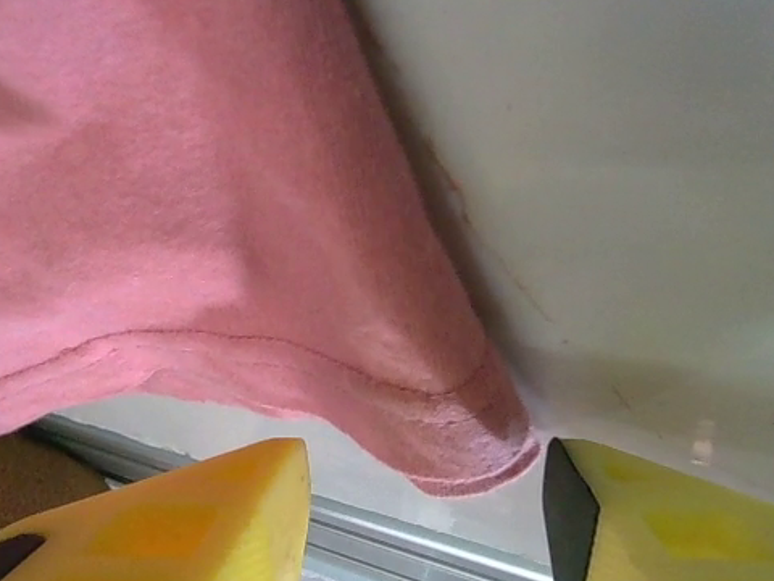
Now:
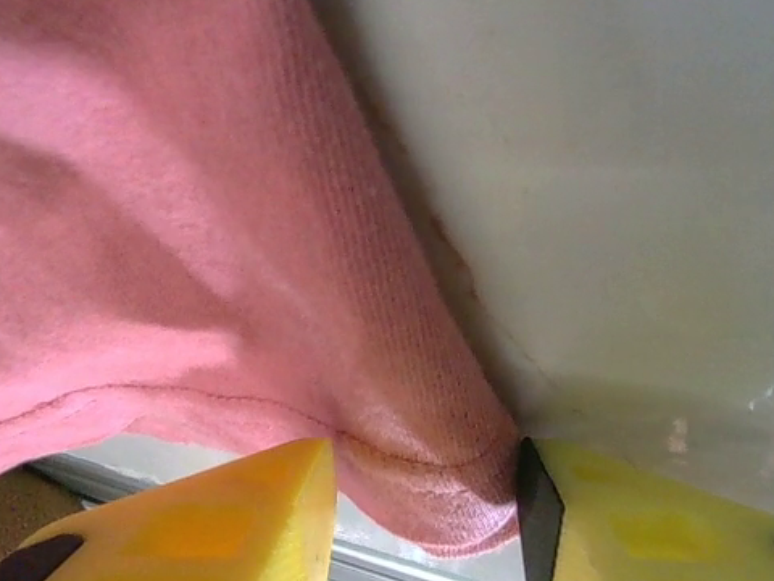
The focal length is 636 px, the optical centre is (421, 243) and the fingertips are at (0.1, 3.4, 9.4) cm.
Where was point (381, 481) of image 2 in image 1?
[376, 410]
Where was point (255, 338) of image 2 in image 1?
[260, 265]
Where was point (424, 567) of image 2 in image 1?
[435, 533]
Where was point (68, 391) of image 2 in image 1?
[90, 337]
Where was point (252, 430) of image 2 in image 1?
[261, 371]
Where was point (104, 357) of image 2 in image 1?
[122, 290]
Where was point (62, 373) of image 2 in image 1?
[84, 308]
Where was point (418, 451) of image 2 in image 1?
[406, 376]
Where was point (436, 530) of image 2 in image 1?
[429, 462]
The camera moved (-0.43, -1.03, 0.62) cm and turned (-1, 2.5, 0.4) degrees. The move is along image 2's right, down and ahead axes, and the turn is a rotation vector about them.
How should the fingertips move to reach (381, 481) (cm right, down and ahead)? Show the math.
Same point in image 1: (376, 410)
Lens distortion: small
Corrected for the turn = (376, 410) rotated by (1, -2.5, -0.4) degrees = (349, 399)
Parallax in y = 399 - 481 = -82 px
Pixels from centre = 399 - 243 = 156 px
Depth = (focal length * move down - pixels from centre * move ahead) / parallax = (636 * (-1.03) - 156 * 0.62) / (-82) = (-655.08 - 96.72) / (-82) = -751.8 / (-82) = 9.2 cm
Right of the camera = (x - centre x) * depth / focal length = (381 - 421) * 9.2 / 636 = -0.6 cm
Down from the camera = (y - centre y) * depth / focal length = (481 - 243) * 9.2 / 636 = 3.4 cm
From the fingertips = (right, down, depth) - fingertips = (-0.6, 3.4, 9.2) - (0.1, 3.4, 9.4) = (-0.7, 0.0, -0.2) cm
Between the fingers? yes
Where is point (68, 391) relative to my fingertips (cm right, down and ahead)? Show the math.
Same point in image 1: (90, 337)
Lens distortion: small
Corrected for the turn = (90, 337) rotated by (1, -2.5, -0.4) degrees = (55, 330)
Parallax in y = 330 - 391 = -61 px
Pixels from centre = 330 - 243 = 87 px
Depth = (focal length * move down - pixels from centre * move ahead) / parallax = (636 * (-1.03) - 87 * 0.62) / (-61) = (-655.08 - 53.94) / (-61) = -709.02 / (-61) = 11.6 cm
Right of the camera = (x - centre x) * depth / focal length = (68 - 421) * 11.6 / 636 = -6.4 cm
Down from the camera = (y - centre y) * depth / focal length = (391 - 243) * 11.6 / 636 = 2.7 cm
From the fingertips = (right, down, depth) - fingertips = (-6.4, 2.7, 11.6) - (0.1, 3.4, 9.4) = (-6.5, -0.7, 2.2) cm
Between the fingers? no
